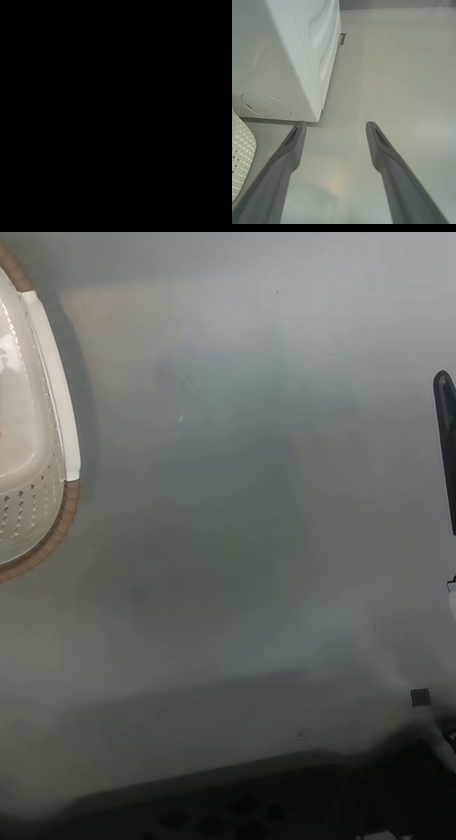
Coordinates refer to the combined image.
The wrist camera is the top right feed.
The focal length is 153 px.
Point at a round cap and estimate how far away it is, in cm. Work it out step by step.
Location: (265, 105)
Endpoints: (241, 100), (291, 114)
Size in pixels = sqrt((291 - 241)**2 + (114 - 100)**2) = 52 px
Physical size ~ 10.8 cm
Distance = focal length * physical size / size in pixels = 153 * 10.8 / 52 = 31.8 cm
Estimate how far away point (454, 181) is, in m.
0.279
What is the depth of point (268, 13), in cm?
16.4
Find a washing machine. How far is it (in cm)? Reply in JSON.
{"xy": [292, 62], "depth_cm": 22.0}
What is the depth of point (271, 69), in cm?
23.3
